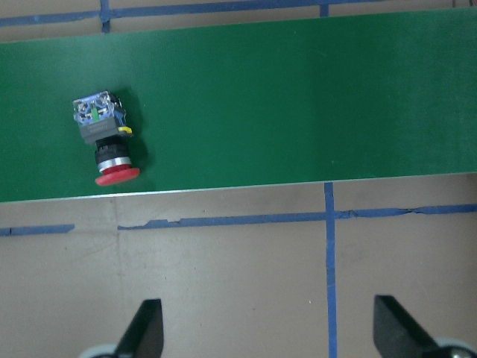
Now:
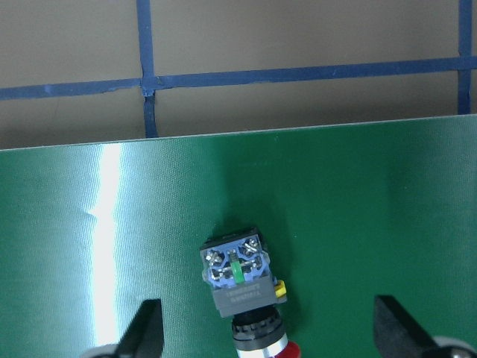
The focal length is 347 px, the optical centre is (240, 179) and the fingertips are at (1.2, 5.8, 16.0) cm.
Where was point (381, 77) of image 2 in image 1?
[265, 10]
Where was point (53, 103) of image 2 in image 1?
[40, 28]
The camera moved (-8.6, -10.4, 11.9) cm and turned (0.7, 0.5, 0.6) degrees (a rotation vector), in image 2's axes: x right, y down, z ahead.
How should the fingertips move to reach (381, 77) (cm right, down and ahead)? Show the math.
In image 1: (265, 10)
Lens distortion: small
With the camera's turn undone = (265, 10) rotated by (-0.7, -0.5, -0.6) degrees = (260, 15)
Shift in x = 260 − 381 = -121 px
Pixels from centre = 260 − 240 = 20 px
Depth = (focal length × move right − pixels from centre × move ahead) ÷ shift = (347 × (-8.6) − 20 × 11.9) ÷ (-121) = (-2984.2 − 238) ÷ (-121) = -3222.2 ÷ (-121) = 26.6 cm
Right of the camera = (x − centre x) × depth ÷ focal length = (381 − 240) × 26.6 ÷ 347 = 10.8 cm
Down from the camera = (y − centre y) × depth ÷ focal length = (77 − 179) × 26.6 ÷ 347 = -7.8 cm
From the fingertips = (right, down, depth) − fingertips = (10.8, -7.8, 26.6) − (1.2, 5.8, 16.0) = (9.6, -13.6, 10.6) cm
Between the fingers? no
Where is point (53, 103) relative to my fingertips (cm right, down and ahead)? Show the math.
In image 1: (40, 28)
Lens distortion: small
With the camera's turn undone = (40, 28) rotated by (-0.7, -0.5, -0.6) degrees = (35, 34)
Shift in y = 34 − 103 = -69 px
Pixels from centre = 34 − 179 = -145 px
Depth = (focal length × move down − pixels from centre × move ahead) ÷ shift = (347 × (-10.4) − (-145) × 11.9) ÷ (-69) = (-3608.8 − (-1725.5)) ÷ (-69) = -1883.3 ÷ (-69) = 27.3 cm
Right of the camera = (x − centre x) × depth ÷ focal length = (53 − 240) × 27.3 ÷ 347 = -14.7 cm
Down from the camera = (y − centre y) × depth ÷ focal length = (103 − 179) × 27.3 ÷ 347 = -6.0 cm
From the fingertips = (right, down, depth) − fingertips = (-14.7, -6.0, 27.3) − (1.2, 5.8, 16.0) = (-15.9, -11.8, 11.3) cm
Between the fingers? no
